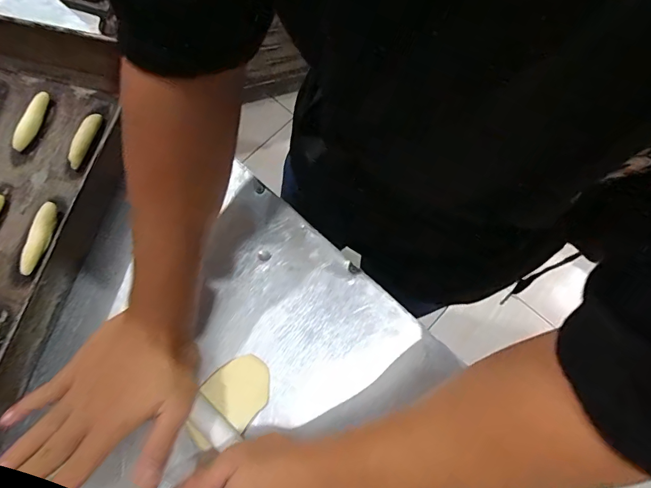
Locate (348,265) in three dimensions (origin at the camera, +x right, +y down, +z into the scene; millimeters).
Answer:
(21, 20, 389)

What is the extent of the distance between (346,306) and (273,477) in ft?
0.495

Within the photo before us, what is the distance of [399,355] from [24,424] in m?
0.299

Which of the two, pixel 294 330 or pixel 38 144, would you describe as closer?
pixel 294 330

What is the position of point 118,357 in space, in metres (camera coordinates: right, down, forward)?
(-0.157, 0.086, 0.303)

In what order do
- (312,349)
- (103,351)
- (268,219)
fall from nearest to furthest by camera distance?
1. (103,351)
2. (312,349)
3. (268,219)

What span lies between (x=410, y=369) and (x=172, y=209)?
0.783ft

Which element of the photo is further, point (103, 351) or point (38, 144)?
point (38, 144)

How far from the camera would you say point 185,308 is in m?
0.317

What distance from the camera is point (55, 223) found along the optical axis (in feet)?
1.271

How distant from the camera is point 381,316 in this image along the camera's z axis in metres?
0.375

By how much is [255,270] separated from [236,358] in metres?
0.082

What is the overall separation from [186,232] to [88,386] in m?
0.137

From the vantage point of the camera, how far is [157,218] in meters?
0.303

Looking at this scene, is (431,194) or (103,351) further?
(431,194)

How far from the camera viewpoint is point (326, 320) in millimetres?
373

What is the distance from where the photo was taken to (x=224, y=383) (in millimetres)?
351

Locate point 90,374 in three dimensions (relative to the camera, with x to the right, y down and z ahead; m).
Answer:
(-0.179, 0.100, 0.303)

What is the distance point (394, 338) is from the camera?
0.368 m

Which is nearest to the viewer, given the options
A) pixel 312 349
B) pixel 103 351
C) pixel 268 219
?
pixel 103 351

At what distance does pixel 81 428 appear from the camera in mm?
290

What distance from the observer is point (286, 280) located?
38.2 centimetres

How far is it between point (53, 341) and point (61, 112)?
0.247 meters
